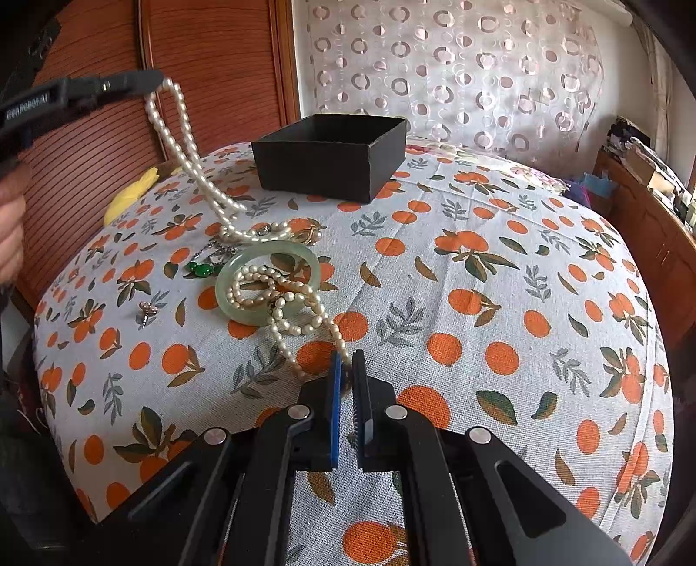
The spot at [223, 423]: less than 8.6 cm from camera?
(A) Yes (B) No
Answer:
(B)
Say the depth of the spot at [438, 294].
(A) 4.4 cm (B) 15.7 cm (C) 8.3 cm
Answer:
(B)
In this image, which is closer: the spot at [162, 368] or the spot at [282, 184]?
(A) the spot at [282, 184] (B) the spot at [162, 368]
Answer:
(B)
Give the depth of the spot at [230, 286] relative to the camera.
(A) 8.9 cm (B) 16.5 cm
Answer:
(B)
What's the z-distance of the spot at [458, 134] from the camera?
(A) 163.6 cm (B) 293.4 cm (C) 91.2 cm
Answer:
(A)
Estimate how far from the lens the spot at [265, 226] is.
(A) 12.3 cm (B) 21.6 cm (C) 7.0 cm
Answer:
(B)
